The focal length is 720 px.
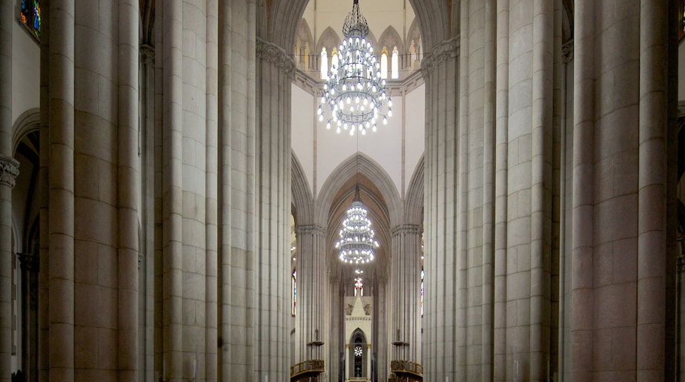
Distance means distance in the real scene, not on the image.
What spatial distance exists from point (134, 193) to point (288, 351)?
834 inches

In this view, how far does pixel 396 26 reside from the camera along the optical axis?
147 ft

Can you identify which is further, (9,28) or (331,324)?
(331,324)

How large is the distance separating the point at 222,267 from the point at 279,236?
879 cm

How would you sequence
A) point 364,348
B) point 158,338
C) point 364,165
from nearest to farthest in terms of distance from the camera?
point 158,338 < point 364,165 < point 364,348

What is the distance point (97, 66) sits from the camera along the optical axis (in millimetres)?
9358

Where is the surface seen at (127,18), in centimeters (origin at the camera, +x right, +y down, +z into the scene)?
(-290, -232, 978)

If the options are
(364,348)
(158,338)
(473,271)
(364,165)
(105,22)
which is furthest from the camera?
(364,348)

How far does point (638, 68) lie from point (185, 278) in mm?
10220

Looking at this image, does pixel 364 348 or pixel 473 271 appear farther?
pixel 364 348

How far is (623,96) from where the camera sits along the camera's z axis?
8661 millimetres

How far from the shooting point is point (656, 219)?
8131mm

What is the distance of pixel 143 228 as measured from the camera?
24026 millimetres

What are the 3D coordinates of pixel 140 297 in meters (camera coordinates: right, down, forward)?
(-6.61, 3.50, 23.67)

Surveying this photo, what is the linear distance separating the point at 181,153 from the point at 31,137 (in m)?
9.85

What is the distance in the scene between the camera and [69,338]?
28.2 ft

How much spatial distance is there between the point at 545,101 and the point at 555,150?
112 centimetres

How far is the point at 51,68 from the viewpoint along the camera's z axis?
8975 millimetres

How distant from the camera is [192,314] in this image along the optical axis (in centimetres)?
1541

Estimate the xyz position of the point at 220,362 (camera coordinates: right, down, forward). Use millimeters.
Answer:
(-3203, 4500, 18932)

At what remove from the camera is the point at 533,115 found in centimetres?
1579

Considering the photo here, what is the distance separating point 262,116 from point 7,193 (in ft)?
41.3

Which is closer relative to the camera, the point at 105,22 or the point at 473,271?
the point at 105,22
